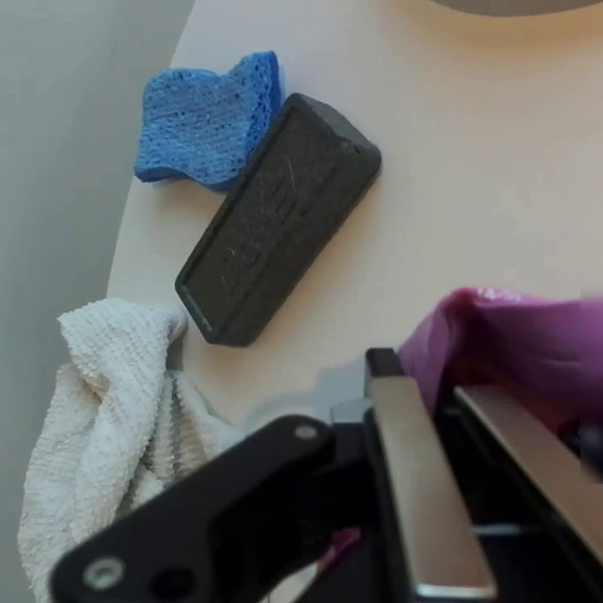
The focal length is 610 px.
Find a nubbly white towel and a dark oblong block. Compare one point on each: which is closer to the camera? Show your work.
Nubbly white towel: at (96, 436), depth ≈ 32.2 cm
Dark oblong block: at (276, 226), depth ≈ 28.9 cm
Compare the depths: 28.9 < 32.2
Closer to the camera: dark oblong block
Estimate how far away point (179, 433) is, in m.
0.35
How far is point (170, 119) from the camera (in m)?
0.37
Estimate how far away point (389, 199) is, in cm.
28.1
